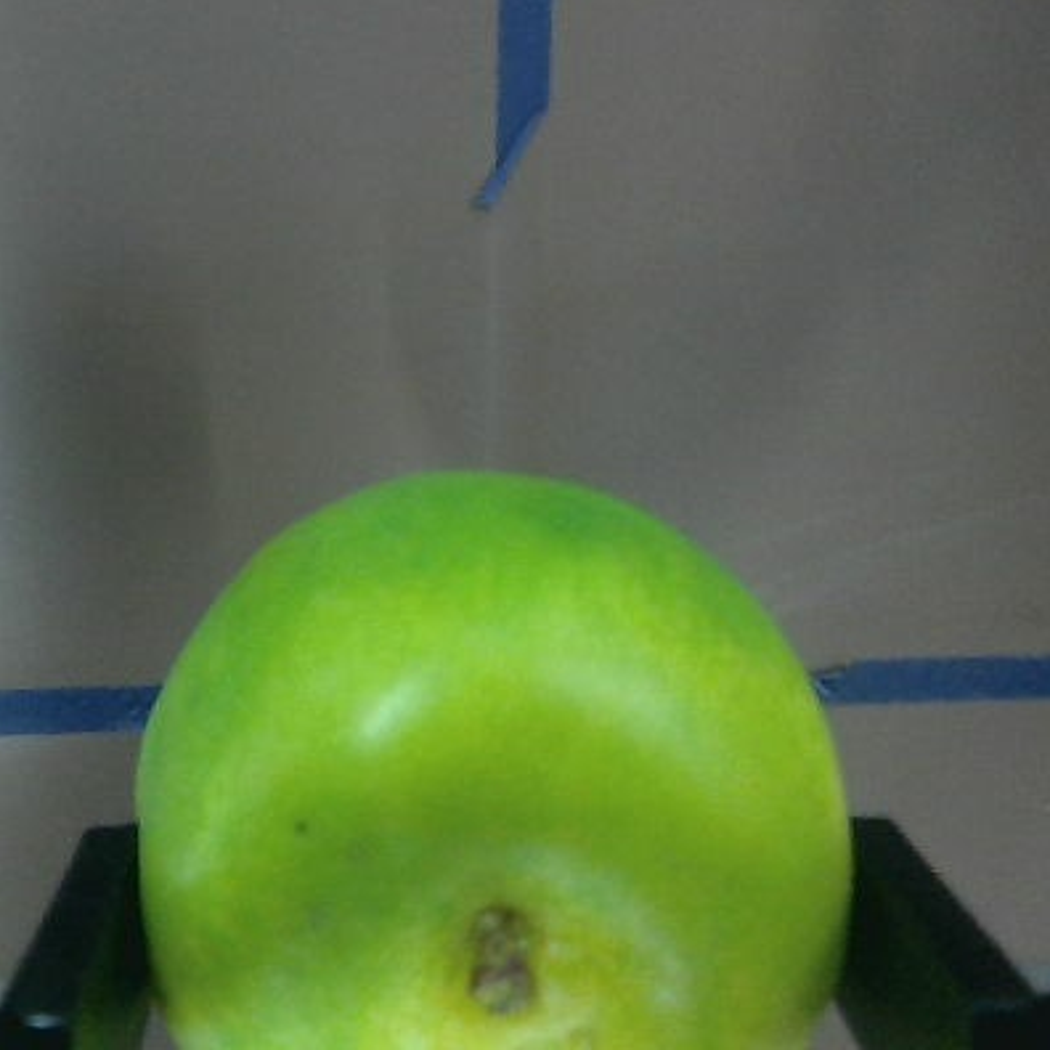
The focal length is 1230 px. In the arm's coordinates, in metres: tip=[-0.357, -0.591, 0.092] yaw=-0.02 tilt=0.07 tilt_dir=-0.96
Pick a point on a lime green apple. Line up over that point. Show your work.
Lime green apple: pixel (489, 770)
Going straight down, the gripper lands at: (481, 859)
Offset right in the image: about -0.002 m
Offset up in the image: about 0.025 m
Image right, in the arm's axes = (cos(yaw), sin(yaw)) = (cos(-0.02), sin(-0.02)) = (1.000, -0.020)
Image up, in the arm's axes = (-sin(yaw), cos(yaw)) = (0.020, 1.000)
Move = offset right * image right + offset up * image up = -0.002 * (1.000, -0.020) + 0.025 * (0.020, 1.000) = (-0.002, 0.025) m
New position = tip + move = (-0.357, -0.591) + (-0.002, 0.025) = (-0.359, -0.566) m
Length of the move = sqrt((-0.002)^2 + 0.025^2) = 0.025 m
Lined up to begin with (within 0.02 m)? 0.025 >= 0.02, so no
